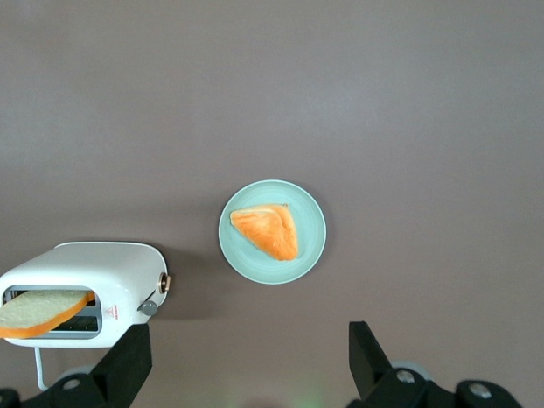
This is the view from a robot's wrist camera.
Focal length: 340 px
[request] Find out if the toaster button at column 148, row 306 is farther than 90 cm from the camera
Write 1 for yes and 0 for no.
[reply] 0
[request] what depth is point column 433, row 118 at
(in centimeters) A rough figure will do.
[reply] approx. 61 cm
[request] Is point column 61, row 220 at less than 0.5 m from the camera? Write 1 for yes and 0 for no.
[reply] 0
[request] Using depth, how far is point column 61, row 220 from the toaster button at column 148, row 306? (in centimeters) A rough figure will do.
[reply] approx. 28 cm
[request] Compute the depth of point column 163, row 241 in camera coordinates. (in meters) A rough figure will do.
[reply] approx. 0.66 m
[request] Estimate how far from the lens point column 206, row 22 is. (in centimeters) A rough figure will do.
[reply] approx. 59 cm
